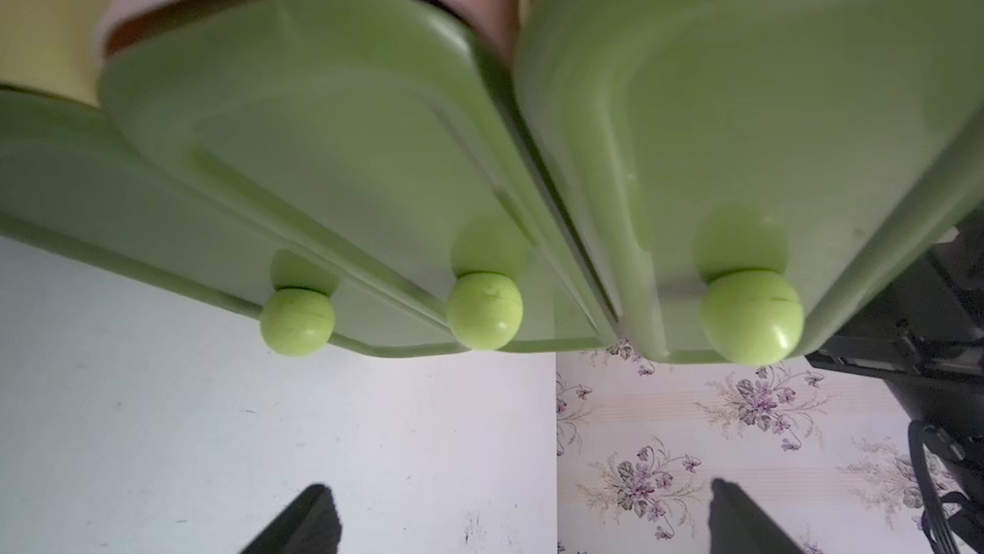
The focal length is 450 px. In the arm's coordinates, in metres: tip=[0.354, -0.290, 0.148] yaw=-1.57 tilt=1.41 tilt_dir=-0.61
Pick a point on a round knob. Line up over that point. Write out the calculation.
Round knob: pixel (293, 303)
Where the gripper would land: (73, 505)
Gap right in the picture: about -0.009 m, ignoring height (the point only appears right of the landing spot because of the viewpoint)
Gap up in the picture: about 0.046 m
Picture right, in the arm's axes = (cos(yaw), sin(yaw)) = (cos(-1.57), sin(-1.57)) = (0.001, -1.000)
Picture up, in the arm's axes = (-sin(yaw), cos(yaw)) = (1.000, 0.001)
Move = gap right * picture right + gap up * picture up = -0.009 * (0.001, -1.000) + 0.046 * (1.000, 0.001) = (0.046, 0.009) m
New position = tip + move = (0.354, -0.290) + (0.046, 0.009) = (0.400, -0.281) m
Length of the move = sqrt(0.046^2 + 0.009^2) = 0.047 m
Lined up before the move (within 0.02 m)? 0.047 >= 0.02, so no
